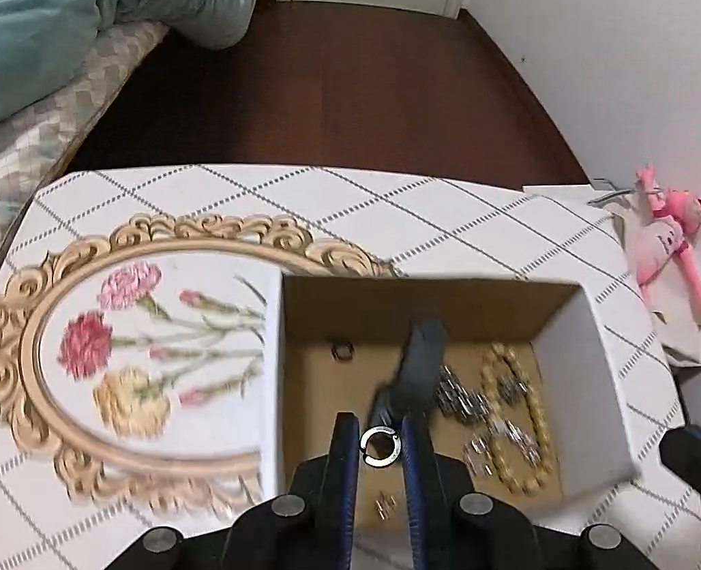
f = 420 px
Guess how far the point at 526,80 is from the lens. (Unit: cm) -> The point at 526,80 sits about 131.6 cm away.
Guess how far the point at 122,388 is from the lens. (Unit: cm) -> The point at 122,388 sits about 22.2 cm away.
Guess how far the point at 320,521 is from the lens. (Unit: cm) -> The point at 320,521 sits about 7.0 cm away.
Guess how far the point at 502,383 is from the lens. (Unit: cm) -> The point at 502,383 sits about 24.6 cm away.
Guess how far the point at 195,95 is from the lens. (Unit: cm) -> The point at 195,95 sits about 114.5 cm away.
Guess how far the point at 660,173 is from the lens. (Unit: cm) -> The point at 660,173 sits about 73.3 cm away.
